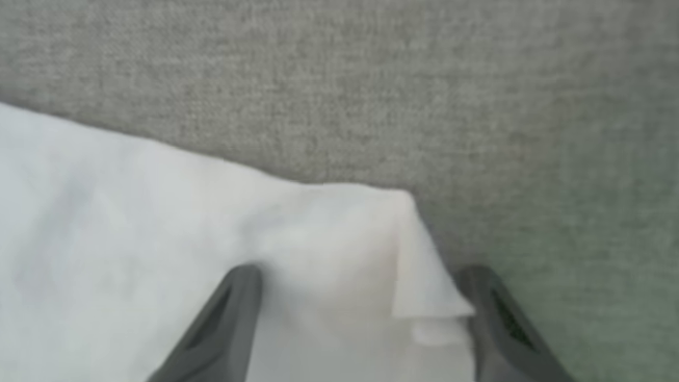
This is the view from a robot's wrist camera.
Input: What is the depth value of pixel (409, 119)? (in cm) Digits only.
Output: 9.3
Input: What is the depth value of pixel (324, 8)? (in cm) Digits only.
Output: 9.7
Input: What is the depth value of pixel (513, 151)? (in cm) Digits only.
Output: 9.0
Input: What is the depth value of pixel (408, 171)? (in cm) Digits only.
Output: 9.3
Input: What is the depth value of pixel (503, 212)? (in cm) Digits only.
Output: 9.0
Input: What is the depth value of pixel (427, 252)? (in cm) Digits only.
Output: 9.0
